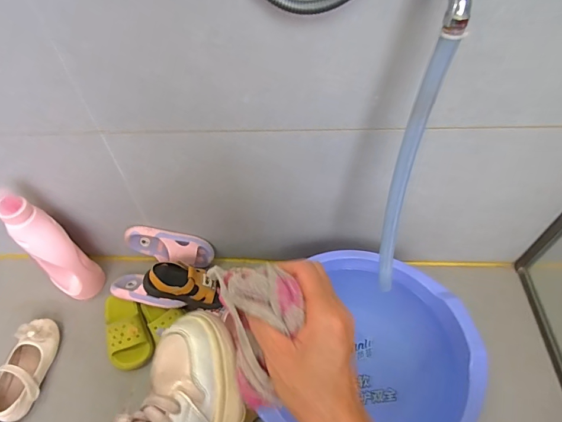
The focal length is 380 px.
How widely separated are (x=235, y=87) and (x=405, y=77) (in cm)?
22.3

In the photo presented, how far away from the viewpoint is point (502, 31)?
46.3 cm

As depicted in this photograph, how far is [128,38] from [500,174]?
0.606 meters

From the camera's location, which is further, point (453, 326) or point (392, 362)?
point (392, 362)

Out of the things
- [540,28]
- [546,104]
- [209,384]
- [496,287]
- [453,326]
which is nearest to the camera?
[209,384]

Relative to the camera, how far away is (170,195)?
70.6cm

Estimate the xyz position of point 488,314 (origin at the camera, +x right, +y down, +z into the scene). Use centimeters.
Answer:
(40.3, 20.2, 76.3)

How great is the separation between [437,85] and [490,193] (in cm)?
37.7

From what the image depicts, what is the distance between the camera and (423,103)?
0.414 m

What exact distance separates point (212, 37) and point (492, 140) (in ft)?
1.426

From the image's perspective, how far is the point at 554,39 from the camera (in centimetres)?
47.4

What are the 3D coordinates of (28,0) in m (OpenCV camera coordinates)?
(-0.289, -0.240, 0.425)

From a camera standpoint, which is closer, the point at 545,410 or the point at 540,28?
the point at 540,28

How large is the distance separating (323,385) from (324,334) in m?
0.032

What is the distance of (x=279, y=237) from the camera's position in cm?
80.2

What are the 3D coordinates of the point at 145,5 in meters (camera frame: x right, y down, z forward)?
(-0.157, -0.238, 0.437)

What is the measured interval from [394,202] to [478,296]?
1.420 feet

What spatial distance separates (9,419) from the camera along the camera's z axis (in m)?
0.646

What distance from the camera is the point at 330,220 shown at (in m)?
0.752

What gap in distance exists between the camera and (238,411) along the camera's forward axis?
0.277 meters

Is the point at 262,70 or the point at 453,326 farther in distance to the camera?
the point at 453,326

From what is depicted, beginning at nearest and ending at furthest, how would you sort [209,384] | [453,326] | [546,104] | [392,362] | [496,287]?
[209,384] < [546,104] < [453,326] < [392,362] < [496,287]

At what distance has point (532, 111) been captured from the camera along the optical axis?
55.1 cm
